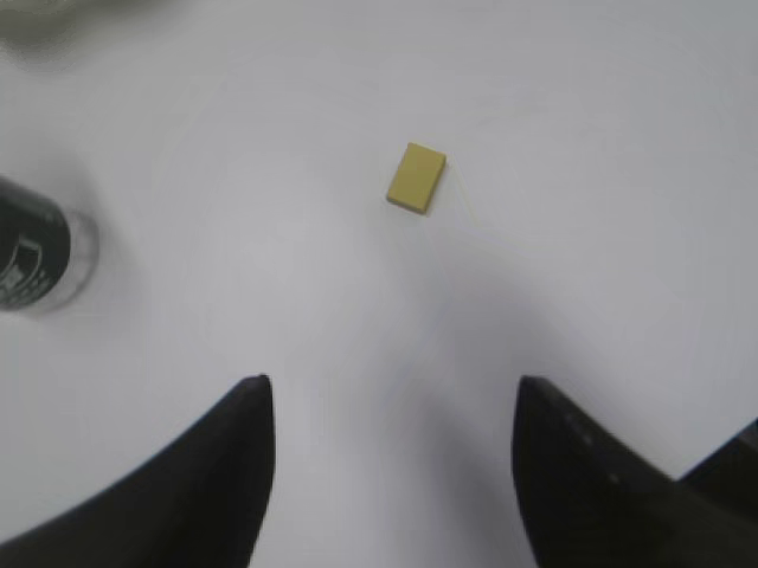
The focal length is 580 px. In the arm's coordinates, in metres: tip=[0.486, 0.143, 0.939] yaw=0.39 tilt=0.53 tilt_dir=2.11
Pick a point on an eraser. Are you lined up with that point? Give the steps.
Eraser: at (416, 179)
Going straight down, the gripper lands at: (415, 390)
Gap right in the image ≈ 0.000 m
Gap up in the image ≈ 0.104 m
Image right, in the arm's axes = (cos(yaw), sin(yaw)) = (cos(0.39), sin(0.39)) = (0.925, 0.380)
Image up, in the arm's axes = (-sin(yaw), cos(yaw)) = (-0.380, 0.925)
Move = gap right × image right + gap up × image up = 0.000 × (0.925, 0.380) + 0.104 × (-0.380, 0.925) = (-0.040, 0.096) m
Goal = tip + move = (0.486, 0.143) + (-0.040, 0.096) = (0.446, 0.239) m
Length of the move = √((-0.040)² + 0.096²) = 0.104 m
Lined up (within 0.02 m)? 0.104 ≥ 0.02, so no
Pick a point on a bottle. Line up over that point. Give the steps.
Bottle: at (30, 244)
Going straight down, the gripper lands at: (415, 390)
Gap right in the image ≈ -0.162 m
Gap up in the image ≈ 0.061 m
Image right, in the arm's axes = (cos(yaw), sin(yaw)) = (cos(0.39), sin(0.39)) = (0.925, 0.380)
Image up, in the arm's axes = (-sin(yaw), cos(yaw)) = (-0.380, 0.925)
Move = gap right × image right + gap up × image up = -0.162 × (0.925, 0.380) + 0.061 × (-0.380, 0.925) = (-0.173, -0.005) m
Goal = tip + move = (0.486, 0.143) + (-0.173, -0.005) = (0.313, 0.138) m
Length of the move = √((-0.173)² + (-0.005)²) = 0.173 m
Lined up to begin with (within 0.02 m)? 0.173 ≥ 0.02, so no
